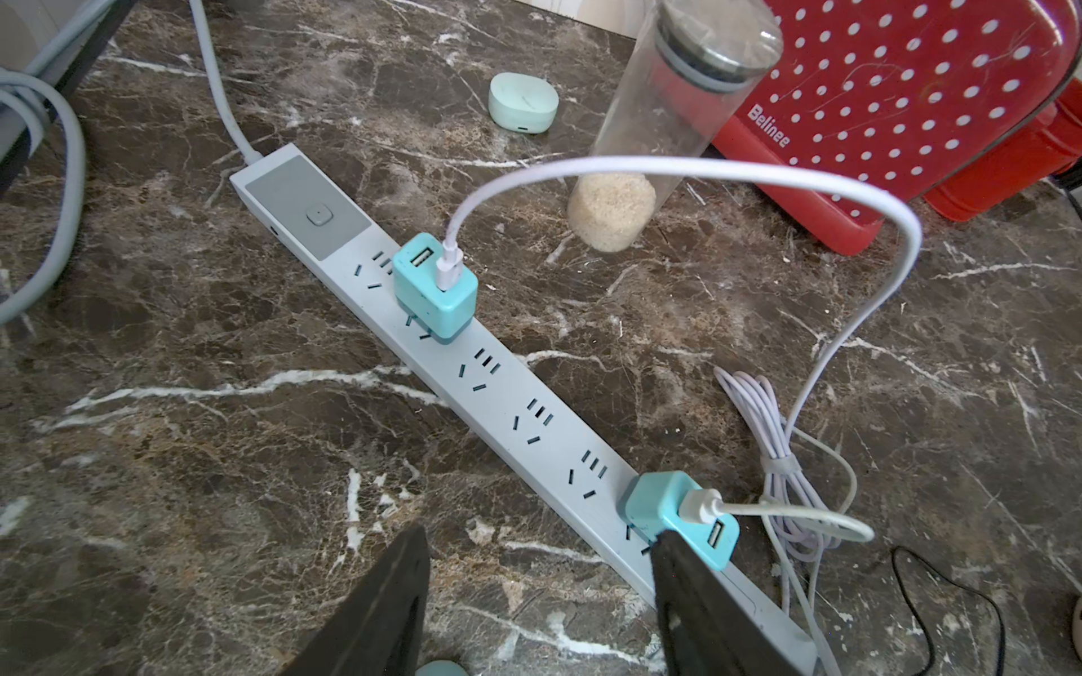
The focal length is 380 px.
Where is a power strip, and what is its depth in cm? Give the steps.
Pixel: (527, 426)
Endpoints: (438, 394), (494, 337)
Span in the image = √((494 - 438)² + (394 - 337)²) = 80 px
Actual span ≈ 4.5 cm
Distance = focal length · actual span / span in the image = 380 · 4.5 / 80 = 21.4 cm
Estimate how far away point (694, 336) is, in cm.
30.5
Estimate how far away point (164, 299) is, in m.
0.223
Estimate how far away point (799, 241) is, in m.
0.374
